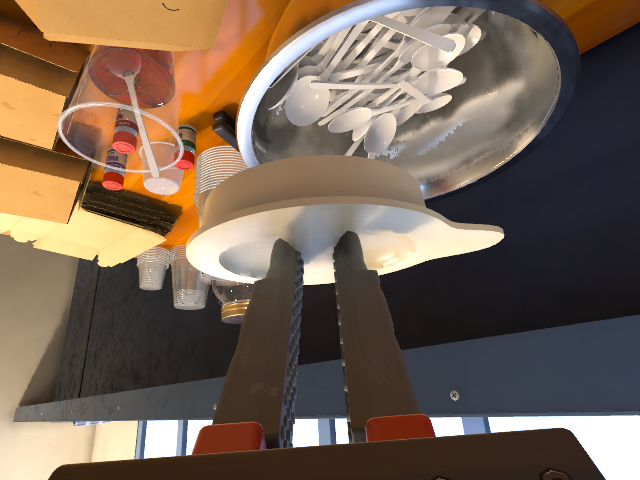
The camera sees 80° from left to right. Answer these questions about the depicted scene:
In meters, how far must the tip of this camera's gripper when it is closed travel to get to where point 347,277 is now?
0.045

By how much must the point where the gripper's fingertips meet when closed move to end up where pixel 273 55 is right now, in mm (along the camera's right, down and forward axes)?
(-26, -113, 55)

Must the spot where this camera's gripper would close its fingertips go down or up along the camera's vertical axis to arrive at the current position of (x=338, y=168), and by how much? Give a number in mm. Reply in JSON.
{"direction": "up", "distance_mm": 28}

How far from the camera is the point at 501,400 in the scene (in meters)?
0.264

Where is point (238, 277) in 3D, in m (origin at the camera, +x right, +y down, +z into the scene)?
(-0.040, 0.018, 0.184)

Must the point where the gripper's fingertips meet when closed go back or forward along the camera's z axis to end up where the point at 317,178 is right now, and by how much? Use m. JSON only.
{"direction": "back", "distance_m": 0.045}

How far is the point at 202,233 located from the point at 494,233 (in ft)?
0.367

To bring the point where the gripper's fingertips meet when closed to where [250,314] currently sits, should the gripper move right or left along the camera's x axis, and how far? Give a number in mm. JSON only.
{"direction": "left", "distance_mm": 19}

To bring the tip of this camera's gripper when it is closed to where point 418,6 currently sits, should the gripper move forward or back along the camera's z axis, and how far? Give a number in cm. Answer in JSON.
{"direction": "forward", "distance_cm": 3.2}

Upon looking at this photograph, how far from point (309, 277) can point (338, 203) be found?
87 mm

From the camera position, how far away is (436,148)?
0.410 metres

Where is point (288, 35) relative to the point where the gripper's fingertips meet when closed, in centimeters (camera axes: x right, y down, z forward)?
(-1.9, -13.8, 7.8)

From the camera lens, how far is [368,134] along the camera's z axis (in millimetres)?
363

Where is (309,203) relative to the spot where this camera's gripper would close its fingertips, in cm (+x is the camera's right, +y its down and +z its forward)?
(-0.2, -1.6, -5.4)

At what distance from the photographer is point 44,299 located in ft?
5.677

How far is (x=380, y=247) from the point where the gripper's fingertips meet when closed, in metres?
0.032

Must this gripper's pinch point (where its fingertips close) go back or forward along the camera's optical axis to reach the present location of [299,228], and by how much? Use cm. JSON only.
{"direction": "back", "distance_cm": 4.0}

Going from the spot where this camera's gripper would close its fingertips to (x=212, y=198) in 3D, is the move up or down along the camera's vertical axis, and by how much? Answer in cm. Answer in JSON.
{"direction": "up", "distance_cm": 2.0}

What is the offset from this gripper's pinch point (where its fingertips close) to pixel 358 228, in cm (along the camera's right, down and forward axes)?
(1.4, -0.9, -3.6)

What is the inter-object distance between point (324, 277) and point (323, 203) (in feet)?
0.291
